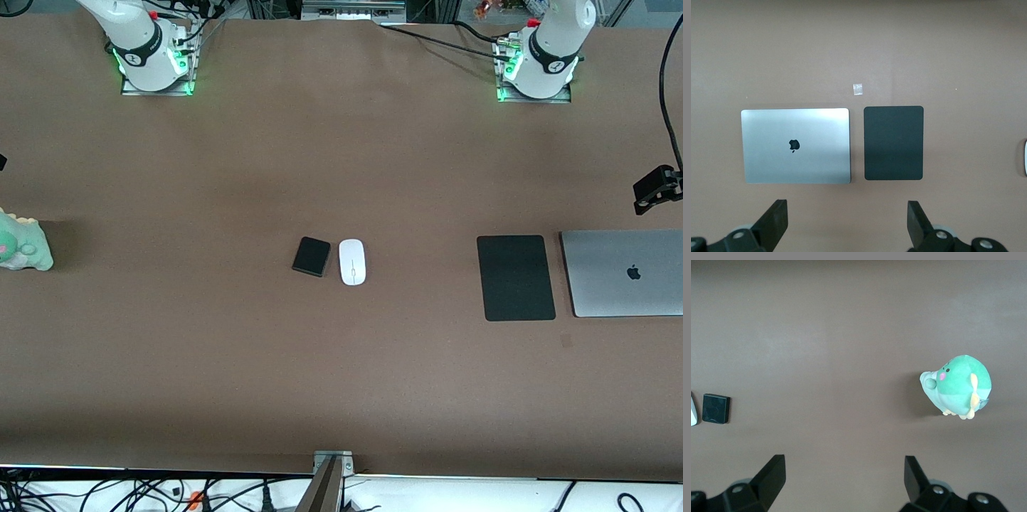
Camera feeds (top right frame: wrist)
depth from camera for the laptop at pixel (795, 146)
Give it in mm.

about 567mm

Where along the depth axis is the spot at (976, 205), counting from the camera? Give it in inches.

about 22.6in

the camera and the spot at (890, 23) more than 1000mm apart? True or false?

false

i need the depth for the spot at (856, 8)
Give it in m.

about 0.538m

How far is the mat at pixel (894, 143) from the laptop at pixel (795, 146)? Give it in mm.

about 274mm

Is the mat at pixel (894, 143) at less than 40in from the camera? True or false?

true

